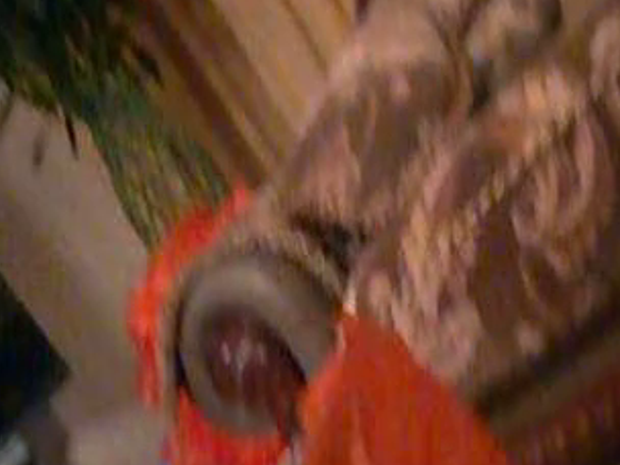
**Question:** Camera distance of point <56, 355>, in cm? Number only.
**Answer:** 231.4

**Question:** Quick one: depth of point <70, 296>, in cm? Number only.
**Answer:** 249.7

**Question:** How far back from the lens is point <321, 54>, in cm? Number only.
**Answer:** 256.0

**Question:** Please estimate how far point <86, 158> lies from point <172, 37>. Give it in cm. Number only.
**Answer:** 49.0

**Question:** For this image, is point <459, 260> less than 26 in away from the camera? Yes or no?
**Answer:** No

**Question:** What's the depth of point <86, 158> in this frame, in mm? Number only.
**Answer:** 2599

